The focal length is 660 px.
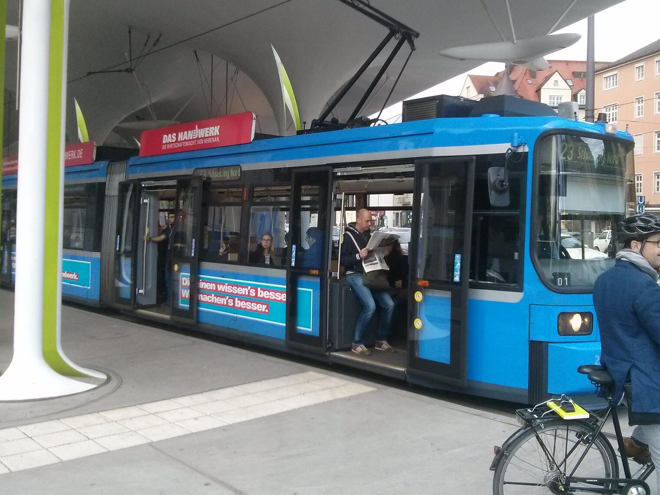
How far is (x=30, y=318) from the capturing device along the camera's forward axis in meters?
6.83

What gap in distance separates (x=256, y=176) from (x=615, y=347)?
6.09 meters

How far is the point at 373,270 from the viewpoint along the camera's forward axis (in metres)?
7.64

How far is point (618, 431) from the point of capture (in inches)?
140

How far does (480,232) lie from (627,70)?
182ft

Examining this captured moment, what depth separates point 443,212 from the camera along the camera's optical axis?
6402 millimetres

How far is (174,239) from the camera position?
1019 cm

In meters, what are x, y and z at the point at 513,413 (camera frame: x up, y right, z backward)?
(-1.59, 1.75, -6.32)

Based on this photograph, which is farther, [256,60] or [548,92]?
[548,92]

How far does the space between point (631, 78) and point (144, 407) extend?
56.7 m

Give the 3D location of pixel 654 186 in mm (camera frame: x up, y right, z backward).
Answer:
(4691, 25102, -51062)

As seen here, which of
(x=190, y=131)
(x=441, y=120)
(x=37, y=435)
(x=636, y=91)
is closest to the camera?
(x=37, y=435)

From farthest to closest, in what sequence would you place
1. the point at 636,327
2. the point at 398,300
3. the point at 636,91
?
1. the point at 636,91
2. the point at 398,300
3. the point at 636,327

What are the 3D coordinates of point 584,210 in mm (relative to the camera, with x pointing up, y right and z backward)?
(344, 2354, -6105)

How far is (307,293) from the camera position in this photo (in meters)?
7.93

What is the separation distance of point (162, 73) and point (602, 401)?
28471 mm

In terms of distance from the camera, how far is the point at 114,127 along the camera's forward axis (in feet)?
128

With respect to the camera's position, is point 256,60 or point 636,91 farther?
point 636,91

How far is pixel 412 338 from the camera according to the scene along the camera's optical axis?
6.61 metres

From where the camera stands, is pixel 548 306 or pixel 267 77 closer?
pixel 548 306

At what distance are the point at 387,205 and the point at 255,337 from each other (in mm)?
2468

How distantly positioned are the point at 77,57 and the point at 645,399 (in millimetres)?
28153

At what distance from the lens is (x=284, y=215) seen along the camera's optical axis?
8422mm
